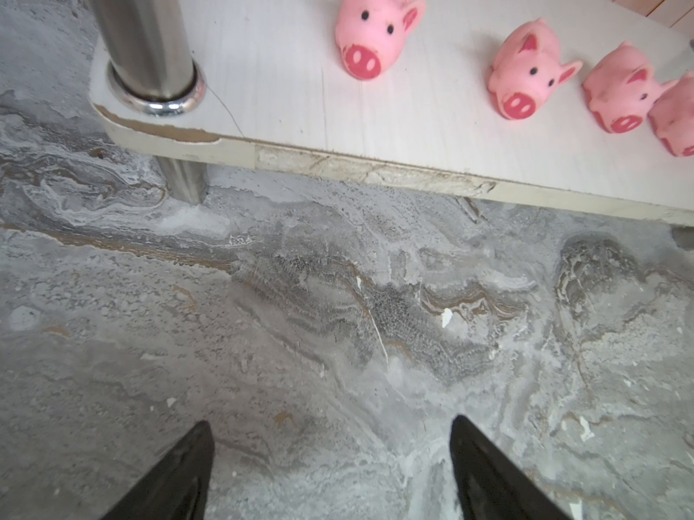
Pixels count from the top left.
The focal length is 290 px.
| closest between the surface at (484,315) and the surface at (503,63) | The surface at (503,63). |
| closest between the surface at (102,19) and the surface at (211,138) | The surface at (102,19). |
| closest between the surface at (382,257) and the surface at (124,24) | The surface at (124,24). |
| Distance (the surface at (102,19), the surface at (503,63)) | 0.168 m. |
| estimated depth of the surface at (551,407) | 0.194 m. |
| Euclidean the surface at (211,138)–the surface at (124,24) | 0.035 m. |
